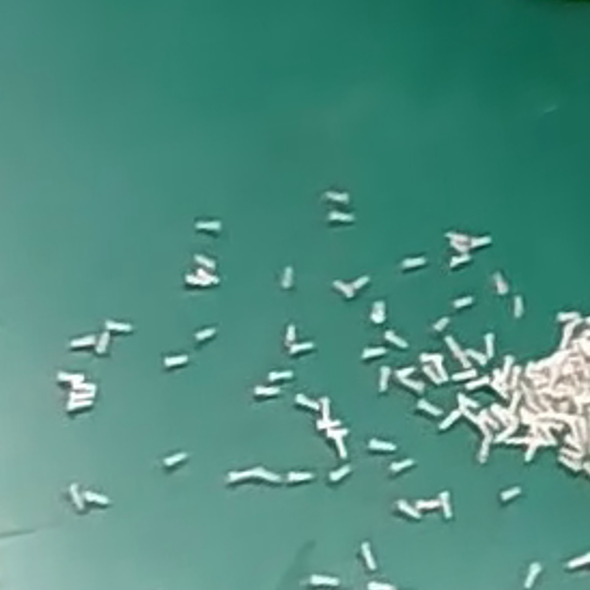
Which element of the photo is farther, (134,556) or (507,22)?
(507,22)

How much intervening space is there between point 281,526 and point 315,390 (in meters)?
0.027

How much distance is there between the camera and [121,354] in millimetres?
264

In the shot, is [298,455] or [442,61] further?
[442,61]

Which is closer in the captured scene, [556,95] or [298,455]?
[298,455]

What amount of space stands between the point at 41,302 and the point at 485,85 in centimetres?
10.6

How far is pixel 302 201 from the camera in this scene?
0.943ft

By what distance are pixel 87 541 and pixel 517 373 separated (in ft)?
0.262

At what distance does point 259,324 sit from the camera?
268 mm

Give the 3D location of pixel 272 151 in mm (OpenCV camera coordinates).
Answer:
(-4, -29, 297)

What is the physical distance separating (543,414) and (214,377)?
0.058m

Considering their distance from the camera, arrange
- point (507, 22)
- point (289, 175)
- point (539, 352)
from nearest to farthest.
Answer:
1. point (539, 352)
2. point (289, 175)
3. point (507, 22)

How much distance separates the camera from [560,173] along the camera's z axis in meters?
0.295

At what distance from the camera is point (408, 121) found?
0.303 metres

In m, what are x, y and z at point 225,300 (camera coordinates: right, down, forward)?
(-0.013, 0.001, 0.271)

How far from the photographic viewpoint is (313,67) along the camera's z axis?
12.27 inches

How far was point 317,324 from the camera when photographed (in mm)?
269

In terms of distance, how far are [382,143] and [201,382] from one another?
0.227ft

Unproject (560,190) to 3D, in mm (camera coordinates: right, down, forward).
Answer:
(53, -21, 292)

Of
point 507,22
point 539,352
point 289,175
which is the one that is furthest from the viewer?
point 507,22

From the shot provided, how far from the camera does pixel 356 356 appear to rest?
0.867ft

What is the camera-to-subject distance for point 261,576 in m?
0.238

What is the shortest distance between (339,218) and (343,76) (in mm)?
42
